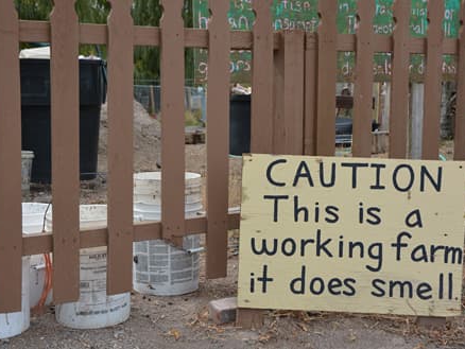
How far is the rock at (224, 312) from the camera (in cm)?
300.4
